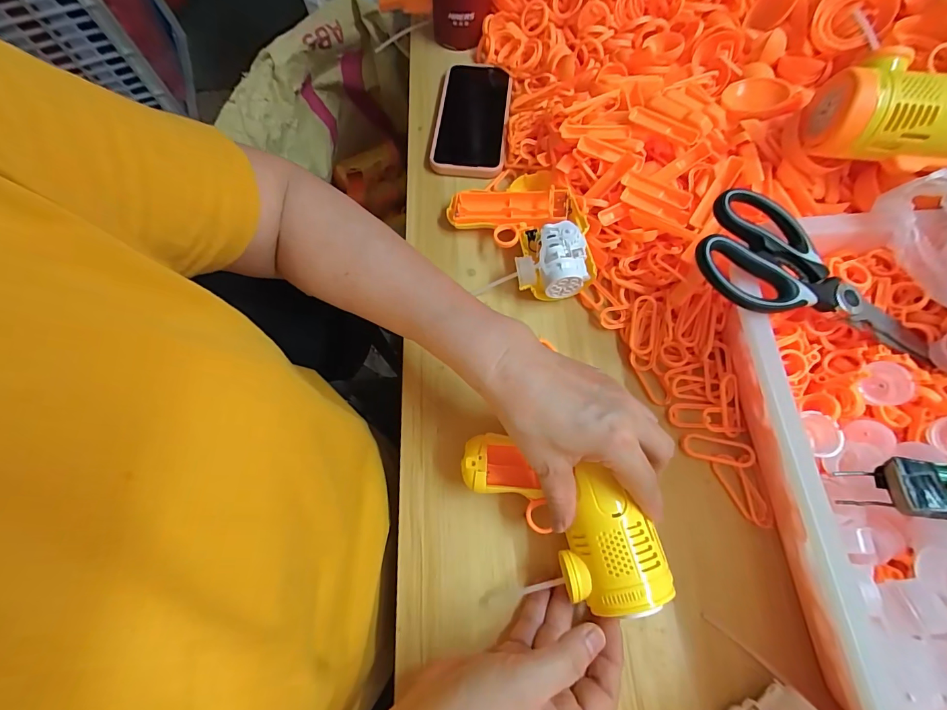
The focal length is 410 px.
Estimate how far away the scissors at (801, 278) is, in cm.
29.0
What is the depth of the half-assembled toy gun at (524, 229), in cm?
39.3
